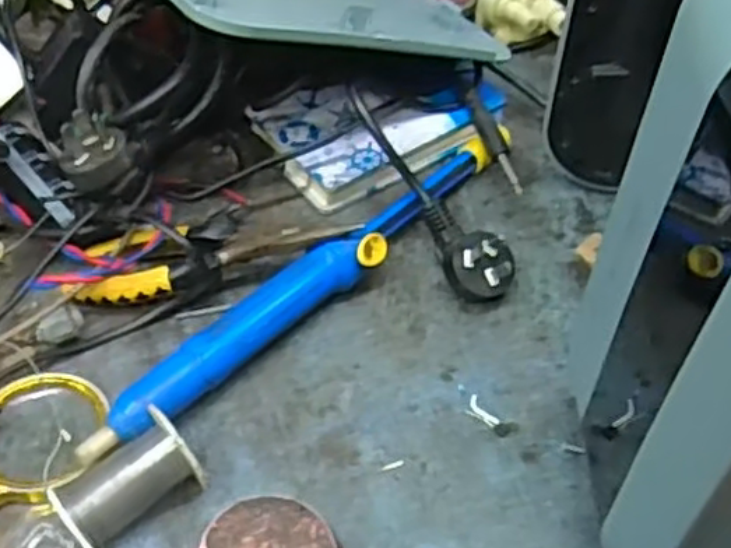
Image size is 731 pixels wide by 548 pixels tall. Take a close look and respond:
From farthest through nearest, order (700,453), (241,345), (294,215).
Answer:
1. (294,215)
2. (241,345)
3. (700,453)

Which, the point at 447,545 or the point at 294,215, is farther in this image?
the point at 294,215

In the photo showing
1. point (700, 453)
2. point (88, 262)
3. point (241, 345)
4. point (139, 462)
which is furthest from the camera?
point (88, 262)

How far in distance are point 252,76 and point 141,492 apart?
297mm

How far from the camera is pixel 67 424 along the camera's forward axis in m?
0.455

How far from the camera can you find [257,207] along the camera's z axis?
56.5 cm

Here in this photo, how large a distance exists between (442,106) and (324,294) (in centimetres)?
16.6

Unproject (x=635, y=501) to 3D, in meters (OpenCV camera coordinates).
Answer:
(0.097, 0.082, 0.335)

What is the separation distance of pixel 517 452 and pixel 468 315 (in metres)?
0.088

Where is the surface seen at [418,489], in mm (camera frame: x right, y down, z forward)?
(25, 103, 435)

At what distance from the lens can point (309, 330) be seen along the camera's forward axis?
0.499 metres

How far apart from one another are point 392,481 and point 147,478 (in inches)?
4.58

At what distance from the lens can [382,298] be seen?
516 millimetres

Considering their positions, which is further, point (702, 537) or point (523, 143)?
point (523, 143)

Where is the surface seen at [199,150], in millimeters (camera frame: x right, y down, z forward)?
(-111, -82, 601)

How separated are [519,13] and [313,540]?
444 millimetres

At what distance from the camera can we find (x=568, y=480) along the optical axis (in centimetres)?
44.0

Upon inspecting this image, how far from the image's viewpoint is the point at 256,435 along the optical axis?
1.490ft

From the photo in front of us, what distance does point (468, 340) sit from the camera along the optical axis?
0.498 meters

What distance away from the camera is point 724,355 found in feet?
0.865

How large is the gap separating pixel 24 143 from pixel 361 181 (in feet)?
0.668

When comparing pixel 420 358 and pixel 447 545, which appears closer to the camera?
pixel 447 545

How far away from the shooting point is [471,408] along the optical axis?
0.466 metres
